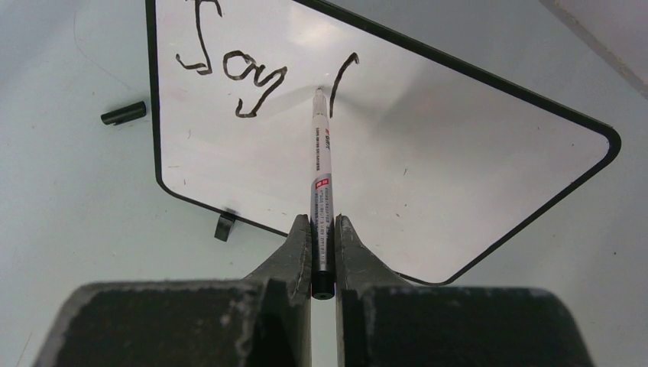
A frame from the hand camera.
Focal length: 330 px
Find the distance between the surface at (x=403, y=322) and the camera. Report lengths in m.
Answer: The surface at (x=403, y=322) lies at roughly 0.03 m from the camera.
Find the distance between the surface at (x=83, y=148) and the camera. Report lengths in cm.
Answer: From the viewpoint of this photo, the surface at (x=83, y=148) is 33 cm away.
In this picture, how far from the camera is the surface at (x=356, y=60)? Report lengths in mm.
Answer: The distance between the lens and the surface at (x=356, y=60) is 200 mm.
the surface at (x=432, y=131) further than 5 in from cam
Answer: Yep
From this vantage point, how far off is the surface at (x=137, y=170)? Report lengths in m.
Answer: The estimated depth of the surface at (x=137, y=170) from the camera is 0.33 m.
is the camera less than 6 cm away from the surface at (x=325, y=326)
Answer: Nope
